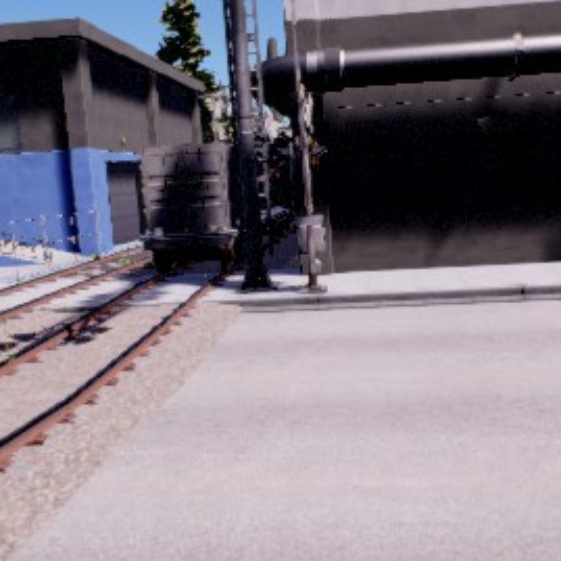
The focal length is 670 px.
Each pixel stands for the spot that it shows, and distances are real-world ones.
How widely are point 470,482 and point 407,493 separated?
679 mm

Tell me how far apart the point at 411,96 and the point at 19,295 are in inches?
513

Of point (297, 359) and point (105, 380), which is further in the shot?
point (297, 359)

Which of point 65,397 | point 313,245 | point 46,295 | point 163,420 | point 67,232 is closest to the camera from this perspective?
point 163,420

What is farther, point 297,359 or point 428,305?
point 428,305

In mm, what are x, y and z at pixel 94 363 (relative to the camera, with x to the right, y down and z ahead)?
(-3301, 1488, 12255)

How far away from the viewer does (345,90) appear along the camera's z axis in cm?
1952

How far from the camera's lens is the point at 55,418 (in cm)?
923

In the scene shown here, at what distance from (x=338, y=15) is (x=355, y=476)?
1556 centimetres

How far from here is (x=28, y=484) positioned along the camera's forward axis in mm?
7499

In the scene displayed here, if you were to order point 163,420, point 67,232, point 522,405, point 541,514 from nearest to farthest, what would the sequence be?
point 541,514 < point 522,405 < point 163,420 < point 67,232

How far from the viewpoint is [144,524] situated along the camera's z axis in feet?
21.5

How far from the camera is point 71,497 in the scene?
729cm

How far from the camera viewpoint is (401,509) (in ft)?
21.0

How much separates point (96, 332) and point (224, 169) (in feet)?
23.9

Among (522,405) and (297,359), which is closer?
(522,405)

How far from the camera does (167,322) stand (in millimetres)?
14556

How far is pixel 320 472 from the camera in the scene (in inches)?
290

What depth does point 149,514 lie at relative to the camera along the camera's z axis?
22.2 ft

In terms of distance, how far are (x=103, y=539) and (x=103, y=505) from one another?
69 centimetres

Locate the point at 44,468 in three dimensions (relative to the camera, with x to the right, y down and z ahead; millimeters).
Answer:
(-2680, 2145, 7890)

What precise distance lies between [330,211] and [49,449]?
13241mm

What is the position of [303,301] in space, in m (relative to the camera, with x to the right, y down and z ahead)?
(0.60, 0.51, 16.65)
